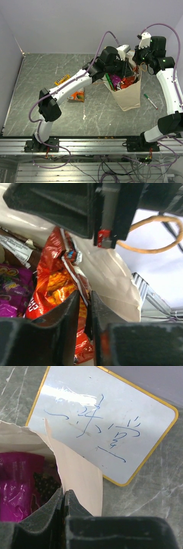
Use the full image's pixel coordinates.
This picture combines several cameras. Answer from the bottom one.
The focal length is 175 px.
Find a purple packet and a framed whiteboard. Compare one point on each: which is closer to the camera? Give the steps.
Purple packet: pixel (16, 485), depth: about 29.4 cm
Framed whiteboard: pixel (104, 423), depth: about 39.8 cm
Depths: 29.4 < 39.8
Answer: purple packet
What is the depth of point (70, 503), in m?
0.105
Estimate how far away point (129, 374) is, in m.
0.476
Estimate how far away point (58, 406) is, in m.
0.409
